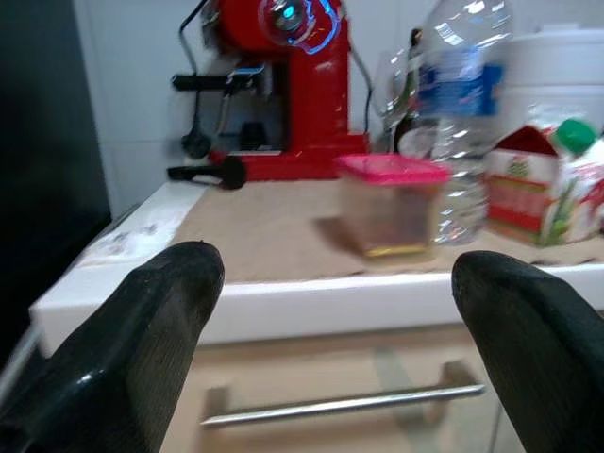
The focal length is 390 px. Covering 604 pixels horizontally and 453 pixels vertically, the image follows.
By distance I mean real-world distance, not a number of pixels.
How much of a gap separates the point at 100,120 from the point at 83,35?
142 millimetres

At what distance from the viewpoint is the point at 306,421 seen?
292mm

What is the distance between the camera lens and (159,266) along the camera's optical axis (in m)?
0.08

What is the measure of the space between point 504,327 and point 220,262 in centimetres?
6.8

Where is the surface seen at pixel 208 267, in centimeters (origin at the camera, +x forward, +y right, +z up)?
(9.2, -2.4, -1.0)

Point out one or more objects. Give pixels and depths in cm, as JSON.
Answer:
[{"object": "container", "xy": [392, 208], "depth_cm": 26.4}]

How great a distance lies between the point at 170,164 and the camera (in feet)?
2.48

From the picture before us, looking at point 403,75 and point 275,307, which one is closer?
point 275,307

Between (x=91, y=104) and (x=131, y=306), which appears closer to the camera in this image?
(x=131, y=306)

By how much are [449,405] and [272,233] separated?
0.672 ft

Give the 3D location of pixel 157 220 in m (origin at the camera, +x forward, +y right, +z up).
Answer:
(0.378, -0.147, 0.006)

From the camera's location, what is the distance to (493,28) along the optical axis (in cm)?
27.4

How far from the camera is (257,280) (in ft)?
0.83

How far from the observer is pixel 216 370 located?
0.870ft

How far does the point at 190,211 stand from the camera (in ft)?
1.34

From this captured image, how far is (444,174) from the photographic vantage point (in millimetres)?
257

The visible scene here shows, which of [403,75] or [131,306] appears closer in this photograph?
[131,306]

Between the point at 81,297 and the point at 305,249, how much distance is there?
0.16 metres
